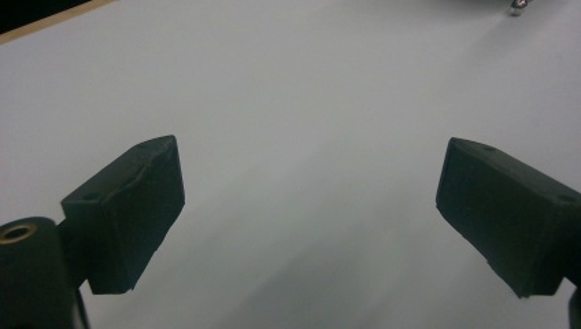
Input: Guess how far pixel column 54, row 174 is from the lens. I need it in cm. Answer in a sentence.
Output: Its depth is about 17.8 centimeters.
Input: Guess how far pixel column 306, row 215 is from the lens. I need it in cm. Answer in a sentence.
Output: Its depth is about 14.2 centimeters.
Input: Guess how far pixel column 417, row 129 is from the lens. I need it in cm. Answer in a sentence.
Output: Its depth is about 16.9 centimeters.
Input: Guess how far pixel column 11, row 161 is from the lens. I need it in cm. Answer in a sentence.
Output: Its depth is about 18.9 centimeters.
